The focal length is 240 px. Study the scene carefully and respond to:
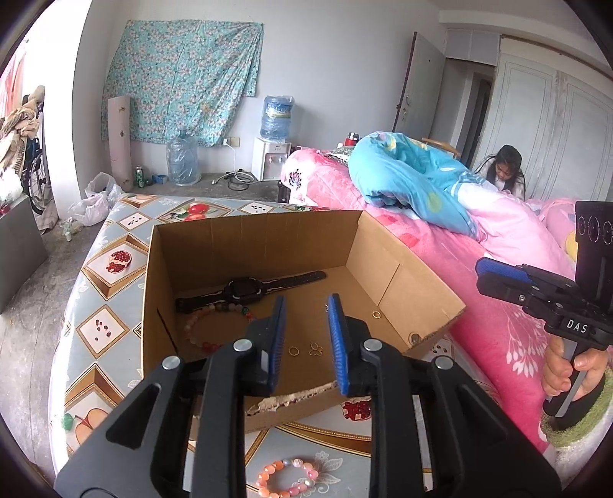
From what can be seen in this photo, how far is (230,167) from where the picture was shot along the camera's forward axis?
2084mm

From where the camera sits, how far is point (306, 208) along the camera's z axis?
590 mm

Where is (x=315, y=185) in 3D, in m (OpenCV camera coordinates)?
(0.023, -0.193, 0.766)

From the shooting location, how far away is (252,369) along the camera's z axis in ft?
0.236

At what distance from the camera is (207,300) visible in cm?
29.7

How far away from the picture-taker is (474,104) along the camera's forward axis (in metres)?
2.473

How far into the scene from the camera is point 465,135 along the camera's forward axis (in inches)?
109.84

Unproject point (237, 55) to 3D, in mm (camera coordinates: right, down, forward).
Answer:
(-600, -1602, 1456)

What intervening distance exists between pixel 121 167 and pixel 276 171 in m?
1.402

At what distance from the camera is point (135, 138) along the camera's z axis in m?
1.469

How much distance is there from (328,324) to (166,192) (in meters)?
1.802

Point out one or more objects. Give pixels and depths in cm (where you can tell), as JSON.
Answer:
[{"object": "fruit-print worktop", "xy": [111, 329]}, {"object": "open brown cardboard box", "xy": [383, 264], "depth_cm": 33.8}]

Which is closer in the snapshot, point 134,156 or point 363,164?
point 363,164

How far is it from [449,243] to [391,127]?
240.7 centimetres

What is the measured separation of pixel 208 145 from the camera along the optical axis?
181.5 cm

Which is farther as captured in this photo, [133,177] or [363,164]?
[133,177]

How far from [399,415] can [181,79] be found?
2216mm

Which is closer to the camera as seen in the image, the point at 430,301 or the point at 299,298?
the point at 430,301
